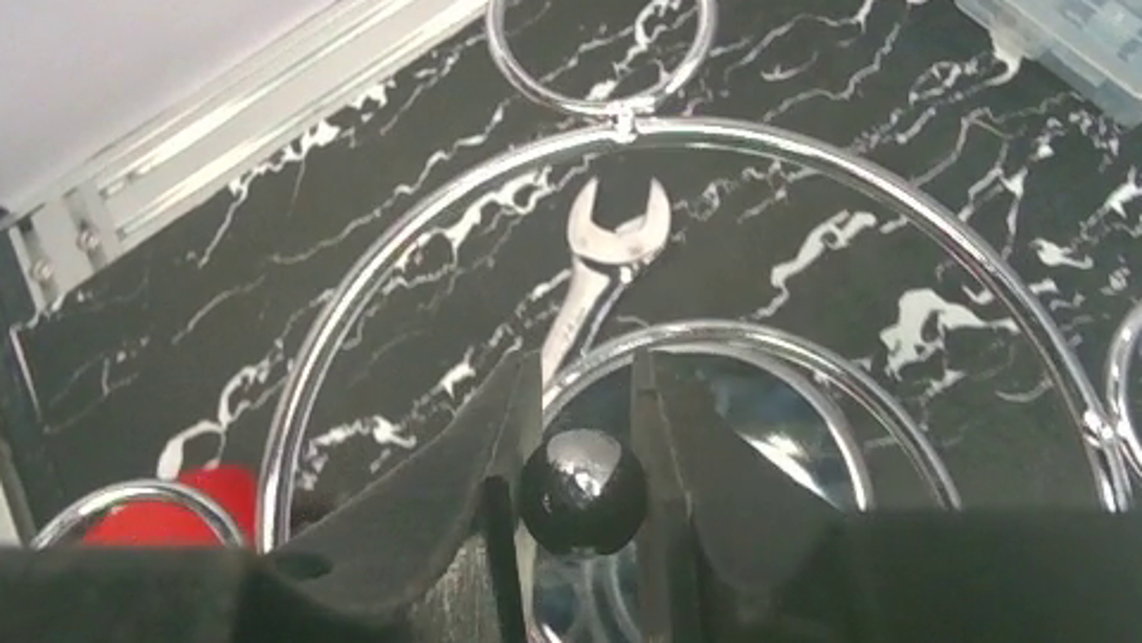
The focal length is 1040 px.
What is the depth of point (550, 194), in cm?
48.0
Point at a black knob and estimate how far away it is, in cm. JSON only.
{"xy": [581, 494], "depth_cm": 11.3}
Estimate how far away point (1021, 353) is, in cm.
40.8
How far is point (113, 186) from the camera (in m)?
0.558
